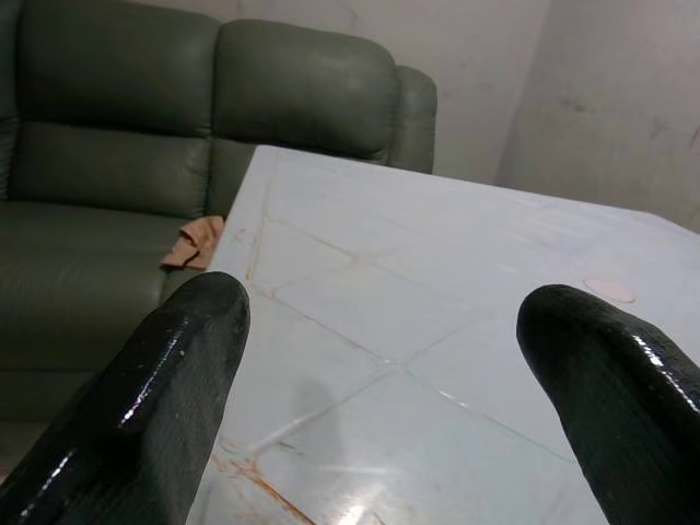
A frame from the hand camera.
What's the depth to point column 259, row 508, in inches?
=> 7
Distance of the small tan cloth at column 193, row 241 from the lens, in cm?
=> 96
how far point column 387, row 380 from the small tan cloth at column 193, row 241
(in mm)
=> 792
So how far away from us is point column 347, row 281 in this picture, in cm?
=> 38
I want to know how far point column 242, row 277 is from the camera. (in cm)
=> 35
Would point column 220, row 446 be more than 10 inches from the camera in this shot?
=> No
